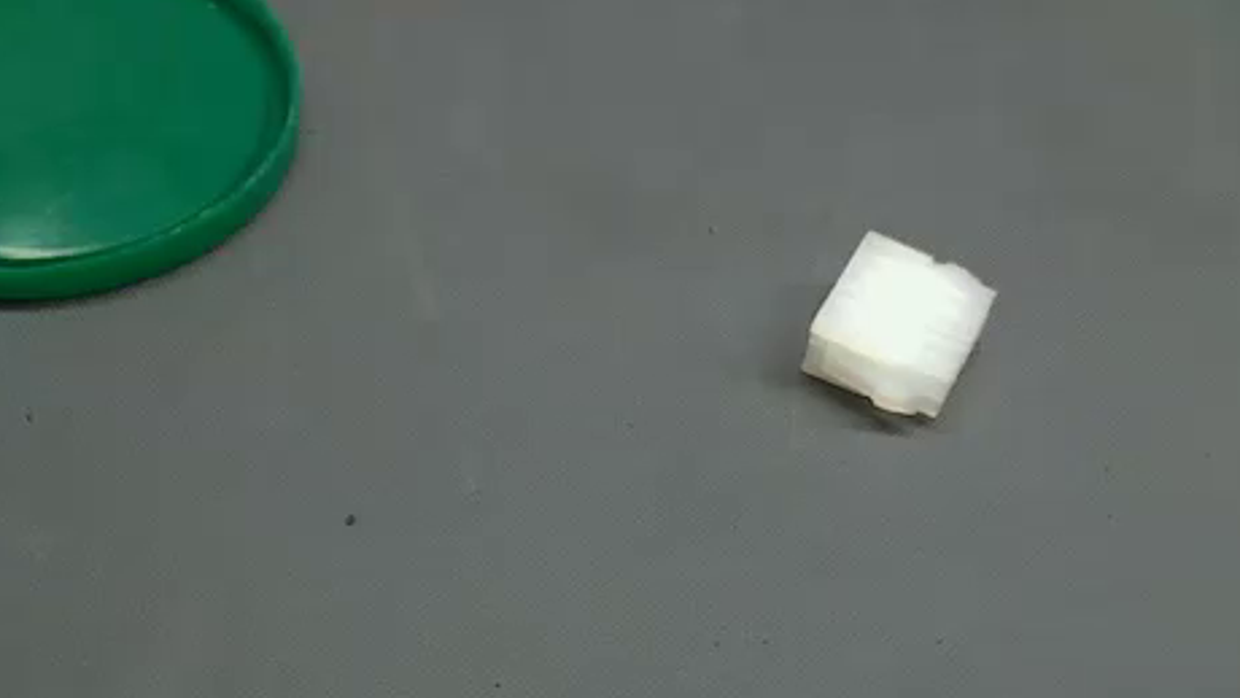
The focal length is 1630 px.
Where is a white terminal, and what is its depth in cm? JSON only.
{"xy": [899, 322], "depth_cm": 26.8}
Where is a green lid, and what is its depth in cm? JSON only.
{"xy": [20, 114], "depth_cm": 28.4}
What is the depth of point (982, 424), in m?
0.271
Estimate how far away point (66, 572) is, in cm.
24.1
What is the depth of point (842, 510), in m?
0.259
